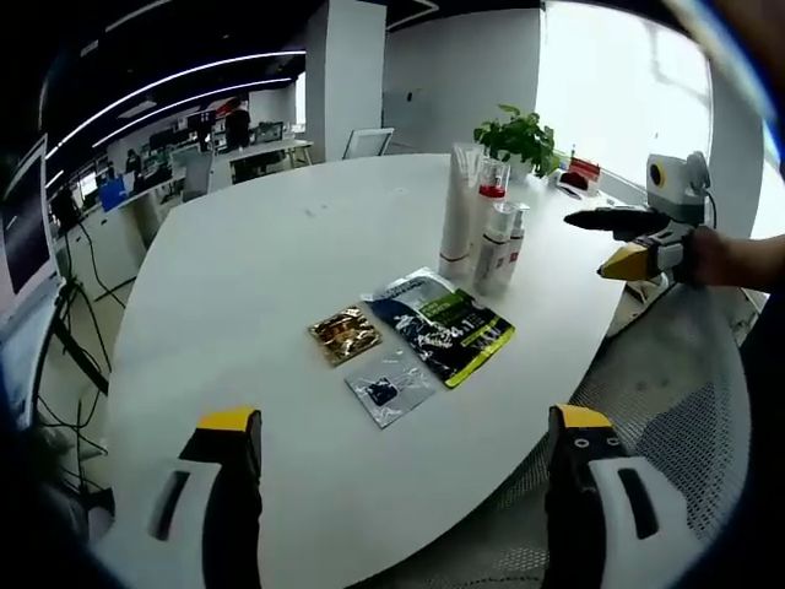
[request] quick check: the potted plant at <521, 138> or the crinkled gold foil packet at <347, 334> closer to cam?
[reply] the crinkled gold foil packet
